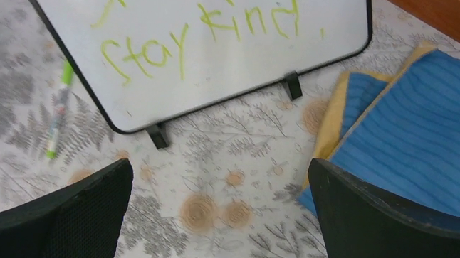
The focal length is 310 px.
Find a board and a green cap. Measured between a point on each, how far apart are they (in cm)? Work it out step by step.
Board: at (184, 29), depth ≈ 29.2 cm
Green cap: at (66, 82), depth ≈ 41.8 cm
Offset in the image plane ≈ 17.9 cm
Depth offset = 41.8 - 29.2 = 12.6 cm
Distance = √(offset in the image plane² + depth offset²) = √(17.9² + 12.6²) = 21.9 cm
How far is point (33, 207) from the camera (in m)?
0.087
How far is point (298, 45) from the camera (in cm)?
31.7
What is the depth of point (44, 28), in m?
0.460
